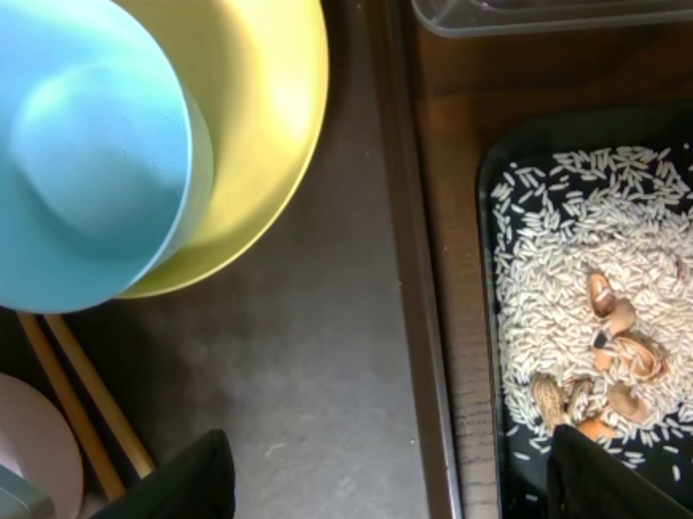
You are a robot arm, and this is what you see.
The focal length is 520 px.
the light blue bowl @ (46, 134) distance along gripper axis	0.168 meters
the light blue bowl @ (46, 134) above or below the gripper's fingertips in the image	above
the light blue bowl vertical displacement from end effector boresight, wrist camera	0.036 meters up
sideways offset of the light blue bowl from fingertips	0.153 meters to the left
